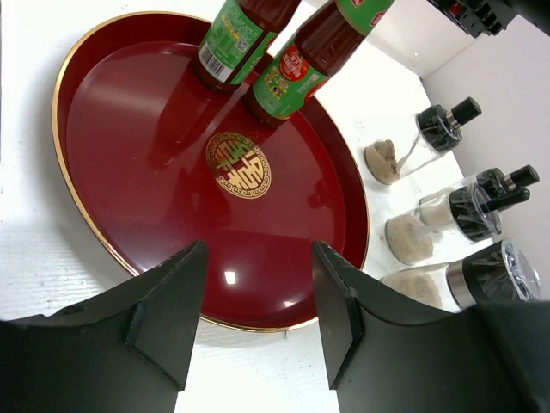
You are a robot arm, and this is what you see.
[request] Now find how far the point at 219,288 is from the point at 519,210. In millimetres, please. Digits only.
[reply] 685
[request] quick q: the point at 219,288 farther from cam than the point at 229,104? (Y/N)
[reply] N
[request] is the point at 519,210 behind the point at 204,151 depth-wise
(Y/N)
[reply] Y
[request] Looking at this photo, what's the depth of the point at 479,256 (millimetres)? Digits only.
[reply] 293
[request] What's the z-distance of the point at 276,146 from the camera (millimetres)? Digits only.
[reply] 354
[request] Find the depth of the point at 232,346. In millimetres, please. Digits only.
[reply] 240
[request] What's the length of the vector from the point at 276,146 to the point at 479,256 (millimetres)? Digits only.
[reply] 217
